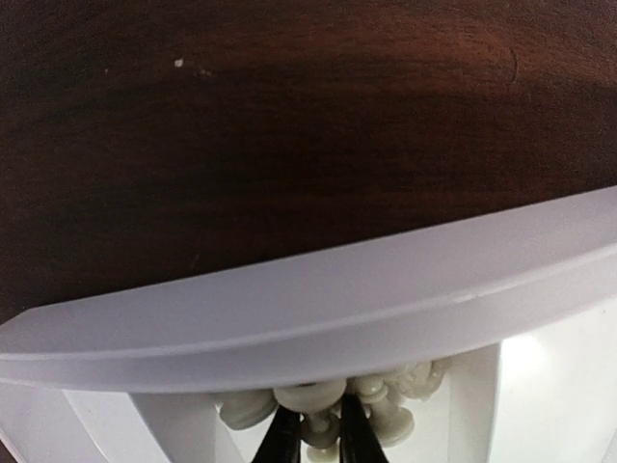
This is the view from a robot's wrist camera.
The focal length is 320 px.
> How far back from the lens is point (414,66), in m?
Around 0.074 m.
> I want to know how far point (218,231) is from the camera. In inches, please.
Point (218,231) sits about 3.4 in away.
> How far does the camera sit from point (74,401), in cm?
Around 10.3 cm.
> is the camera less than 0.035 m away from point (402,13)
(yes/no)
no
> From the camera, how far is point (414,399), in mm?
Depth: 85 mm.
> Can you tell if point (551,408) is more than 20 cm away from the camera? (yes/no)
no
